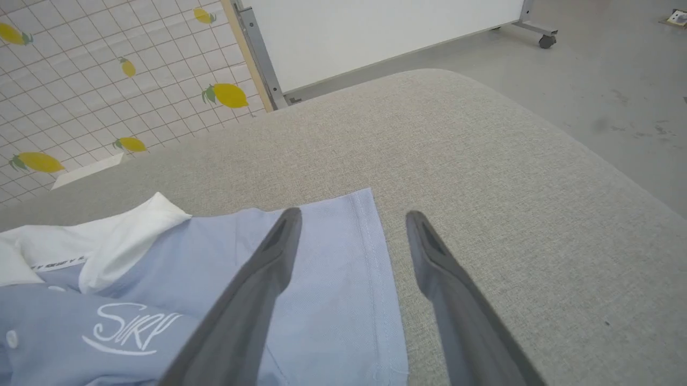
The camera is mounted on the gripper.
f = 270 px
[request] Quick one: depth of the grey floor at (618, 70)? Roughly is fine.
[reply] It's roughly 843 mm from the lens.
[request] If I drew a straight line from the lemon-patterned tiled sheet at (81, 81) to the grey floor at (618, 70), how long would it be? Roughly is fine.
[reply] Somewhere around 1579 mm.
[request] Along the viewing direction, how far away is the lemon-patterned tiled sheet at (81, 81)? Roughly is fine.
[reply] 592 mm.
